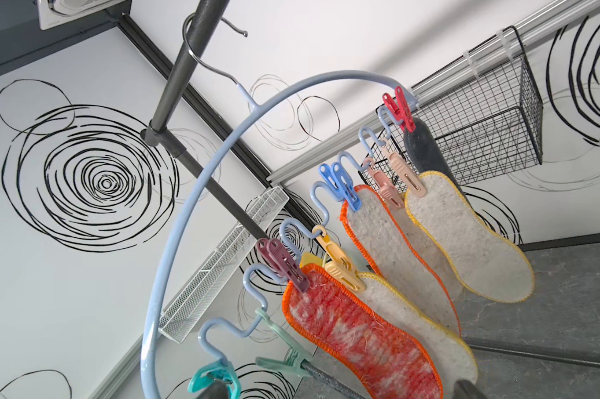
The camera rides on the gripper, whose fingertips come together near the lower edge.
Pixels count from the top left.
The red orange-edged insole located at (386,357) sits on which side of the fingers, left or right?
Right.
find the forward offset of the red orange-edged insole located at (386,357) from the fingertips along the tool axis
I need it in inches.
Approximately 4.8 inches.
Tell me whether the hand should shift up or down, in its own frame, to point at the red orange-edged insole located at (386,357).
Down.
